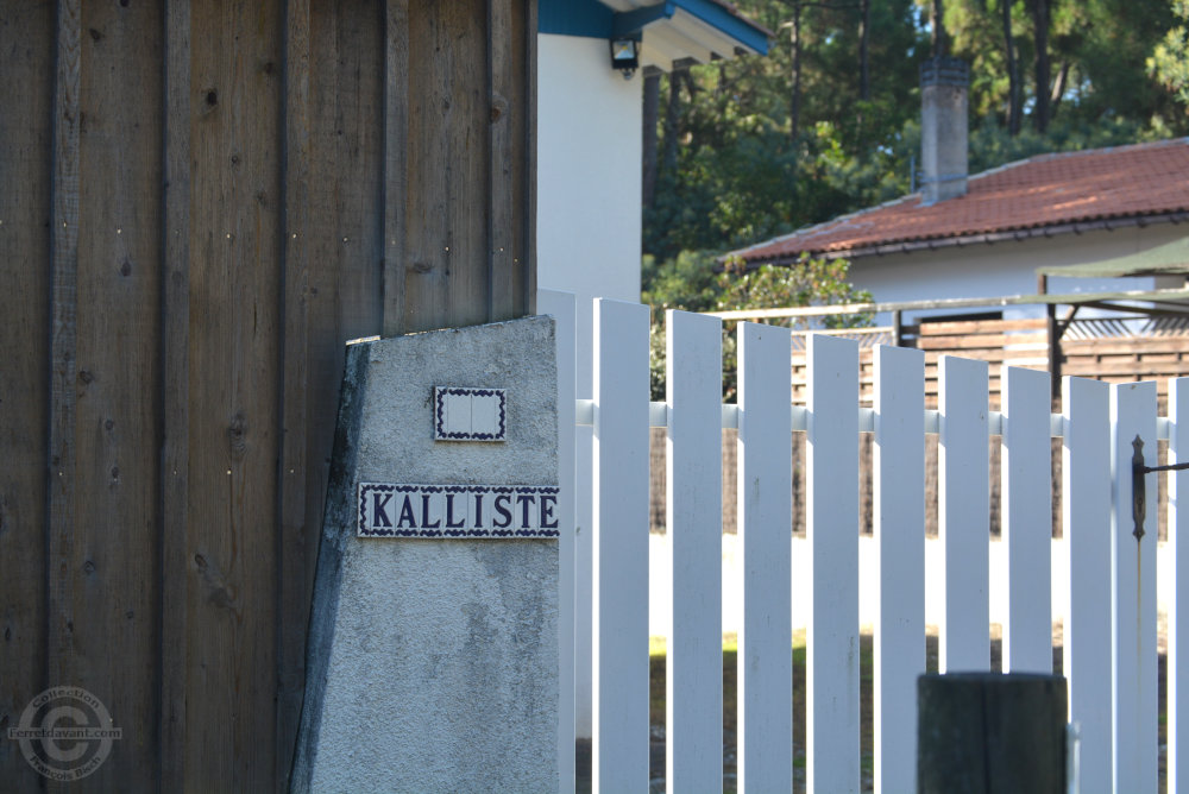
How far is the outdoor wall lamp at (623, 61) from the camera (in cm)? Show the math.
Edge pixels: (625, 38), (625, 79)
Actual span: about 25.8 cm
Span in the image = 79 - 38 = 41 px
Focal length: about 2620 px
Distance from the camera = focal length * actual span / span in the image = 2620 * 25.8 / 41 = 1648.7 cm
